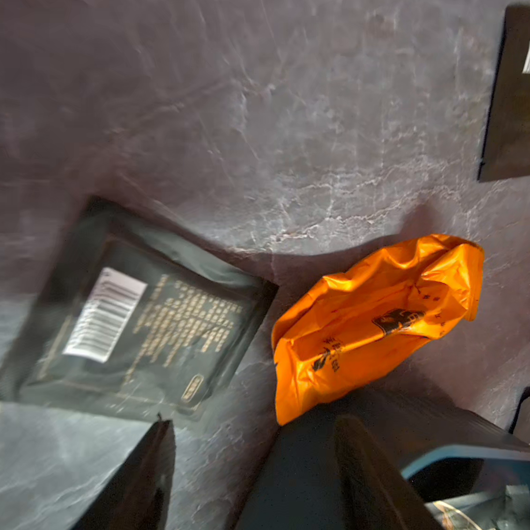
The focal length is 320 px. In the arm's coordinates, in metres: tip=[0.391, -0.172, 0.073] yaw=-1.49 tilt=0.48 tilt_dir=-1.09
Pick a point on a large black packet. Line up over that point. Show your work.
Large black packet: at (145, 319)
Going straight down, the gripper lands at: (201, 340)
Offset right in the picture ≈ -0.024 m
Offset up in the picture ≈ 0.015 m
Picture right, in the arm's axes = (cos(yaw), sin(yaw)) = (cos(-1.49), sin(-1.49)) = (0.081, -0.997)
Picture up, in the arm's axes = (-sin(yaw), cos(yaw)) = (0.997, 0.081)
Move = offset right × picture right + offset up × picture up = -0.024 × (0.081, -0.997) + 0.015 × (0.997, 0.081) = (0.013, 0.025) m
New position = tip + move = (0.391, -0.172) + (0.013, 0.025) = (0.404, -0.147) m
Length of the move = √(0.013² + 0.025²) = 0.028 m
Lined up before moving (within 0.02 m)? 0.028 ≥ 0.02, so no
